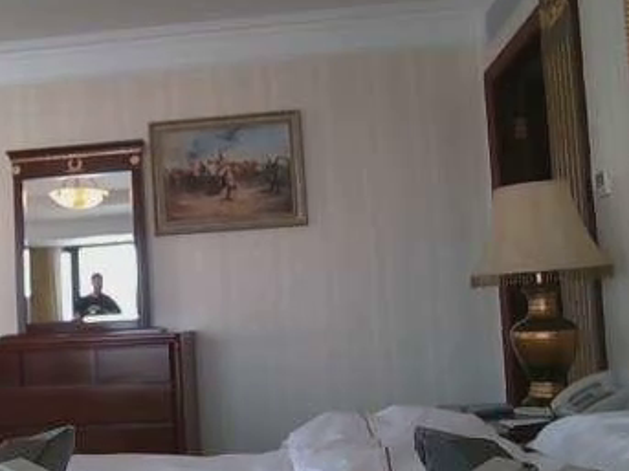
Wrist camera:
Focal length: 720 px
<question>Compute the norm of the vector from the point at (24, 107) to the point at (151, 330). [centimetres] No need to be exact. Just the number.</question>
<answer>151</answer>
<question>what depth is the point at (360, 76) at
[centimetres] No need to be exact. Just the number.</question>
<answer>386</answer>
<question>How far off is the point at (345, 279) from whoever took this picture? [centimetres] No need to be exact. Just the number.</question>
<answer>375</answer>
<question>is the point at (24, 107) nearer to camera compared to the point at (151, 330)</question>
<answer>No</answer>
<question>depth of the point at (371, 297)
[centimetres] No need to be exact. Just the number.</question>
<answer>374</answer>
<question>How far does the camera sit from the point at (288, 209)? [centimetres] No need to be exact. Just the number.</question>
<answer>378</answer>
<question>How far from the camera would you say the point at (213, 286) is? [centimetres] No need to be exact. Just the number.</question>
<answer>373</answer>
